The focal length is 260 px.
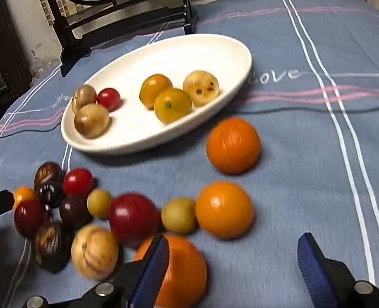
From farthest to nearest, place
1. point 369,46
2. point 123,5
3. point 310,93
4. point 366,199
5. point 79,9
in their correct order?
point 79,9, point 123,5, point 369,46, point 310,93, point 366,199

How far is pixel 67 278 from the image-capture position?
178mm

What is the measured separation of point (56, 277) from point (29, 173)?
0.603ft

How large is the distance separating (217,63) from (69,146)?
0.221m

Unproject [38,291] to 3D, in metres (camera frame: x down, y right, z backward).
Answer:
(0.117, -0.144, -0.176)

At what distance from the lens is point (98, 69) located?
48.1 cm

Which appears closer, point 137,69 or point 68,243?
point 68,243

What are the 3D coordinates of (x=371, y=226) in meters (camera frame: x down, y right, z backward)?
(0.047, 0.121, -0.133)

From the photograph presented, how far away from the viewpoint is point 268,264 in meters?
0.143

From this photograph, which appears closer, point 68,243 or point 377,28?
point 68,243

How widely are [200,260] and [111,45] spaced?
61.2 centimetres

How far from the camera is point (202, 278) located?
132 millimetres

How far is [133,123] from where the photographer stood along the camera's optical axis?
29.5cm

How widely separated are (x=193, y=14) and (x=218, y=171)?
472mm

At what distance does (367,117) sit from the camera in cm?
19.5

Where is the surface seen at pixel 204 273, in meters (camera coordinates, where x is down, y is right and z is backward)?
(0.068, 0.007, -0.135)

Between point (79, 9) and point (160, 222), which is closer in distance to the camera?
point (160, 222)

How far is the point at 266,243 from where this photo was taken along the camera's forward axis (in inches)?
6.08

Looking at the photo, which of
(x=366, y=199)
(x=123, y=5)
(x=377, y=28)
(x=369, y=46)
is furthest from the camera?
(x=123, y=5)

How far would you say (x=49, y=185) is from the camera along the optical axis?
9.40 inches

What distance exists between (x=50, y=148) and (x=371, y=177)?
0.384 metres

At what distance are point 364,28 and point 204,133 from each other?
1.171ft

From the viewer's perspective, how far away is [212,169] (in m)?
0.217
